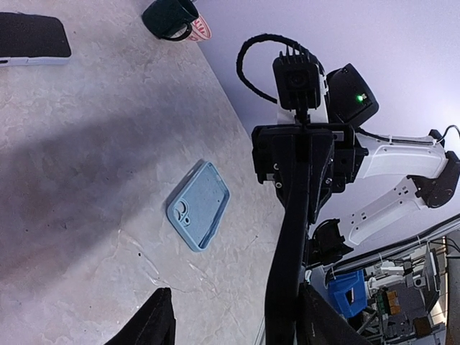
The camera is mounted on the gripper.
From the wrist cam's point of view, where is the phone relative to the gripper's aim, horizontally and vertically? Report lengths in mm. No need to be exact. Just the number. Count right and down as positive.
-212, -134

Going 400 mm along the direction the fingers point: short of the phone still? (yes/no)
No.

